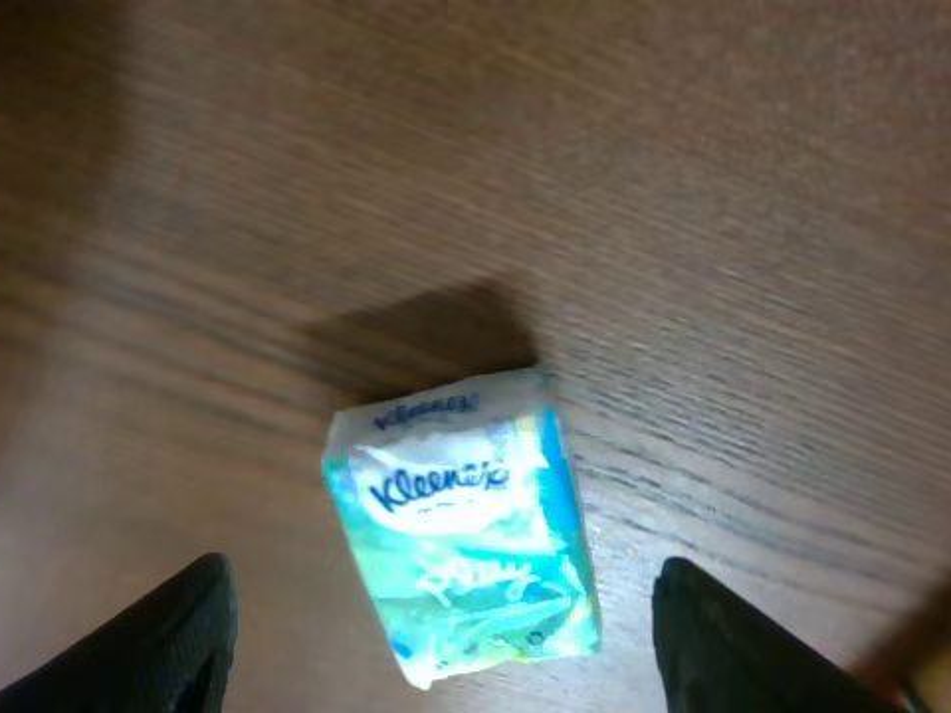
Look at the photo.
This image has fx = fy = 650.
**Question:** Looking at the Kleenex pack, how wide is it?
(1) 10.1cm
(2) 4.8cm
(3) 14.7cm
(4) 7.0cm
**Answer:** (2)

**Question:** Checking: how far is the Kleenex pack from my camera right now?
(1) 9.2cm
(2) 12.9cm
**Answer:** (2)

